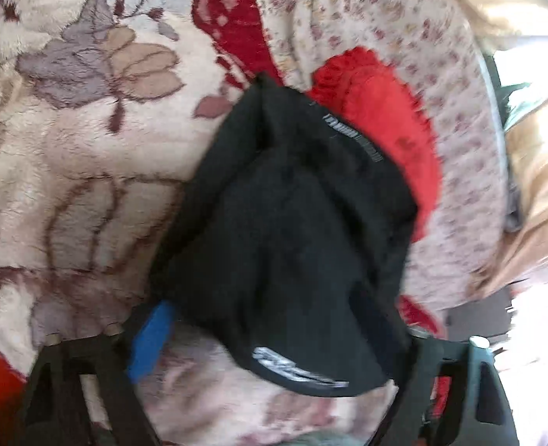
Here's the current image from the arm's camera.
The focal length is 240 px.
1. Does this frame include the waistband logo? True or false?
true
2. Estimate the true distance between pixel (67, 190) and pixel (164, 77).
about 108 mm
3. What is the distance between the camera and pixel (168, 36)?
about 155 mm
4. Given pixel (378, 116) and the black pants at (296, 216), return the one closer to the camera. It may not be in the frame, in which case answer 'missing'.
the black pants at (296, 216)
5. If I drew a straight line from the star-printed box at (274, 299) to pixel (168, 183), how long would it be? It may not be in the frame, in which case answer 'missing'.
missing
